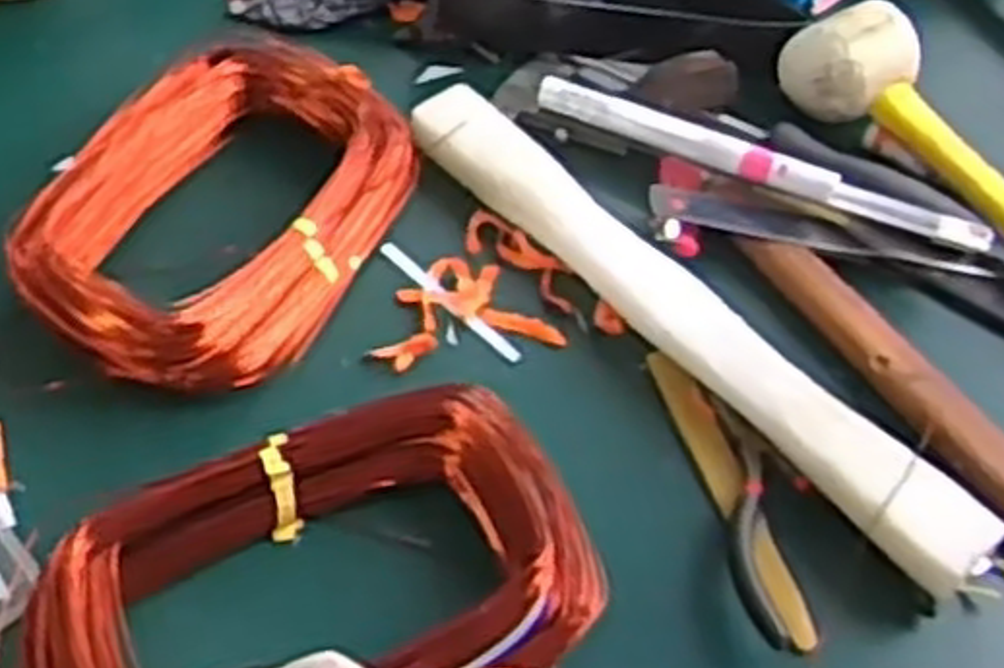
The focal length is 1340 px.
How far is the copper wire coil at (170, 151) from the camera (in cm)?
56.9
